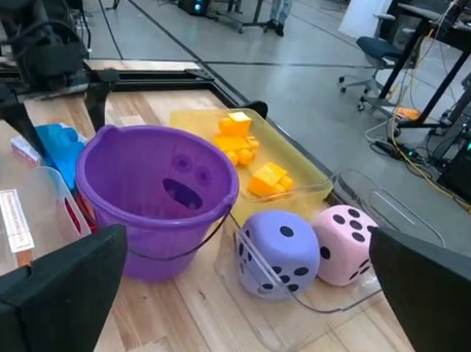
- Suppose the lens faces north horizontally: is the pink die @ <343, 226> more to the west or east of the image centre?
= east
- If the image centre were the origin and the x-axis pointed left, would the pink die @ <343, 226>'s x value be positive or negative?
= negative
